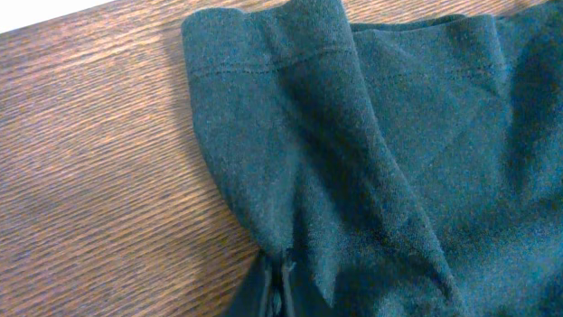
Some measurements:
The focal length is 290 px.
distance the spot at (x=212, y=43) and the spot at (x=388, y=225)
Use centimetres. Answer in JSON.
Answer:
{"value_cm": 9.7}
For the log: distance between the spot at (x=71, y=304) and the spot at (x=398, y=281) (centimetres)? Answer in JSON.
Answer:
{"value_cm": 11.1}
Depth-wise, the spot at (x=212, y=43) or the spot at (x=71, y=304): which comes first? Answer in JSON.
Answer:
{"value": "spot at (x=71, y=304)"}
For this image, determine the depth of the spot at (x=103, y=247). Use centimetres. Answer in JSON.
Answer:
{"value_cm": 10.1}
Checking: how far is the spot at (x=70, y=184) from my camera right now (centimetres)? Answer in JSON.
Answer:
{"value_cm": 10.5}
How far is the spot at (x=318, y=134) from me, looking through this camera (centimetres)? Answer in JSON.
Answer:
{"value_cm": 11.5}
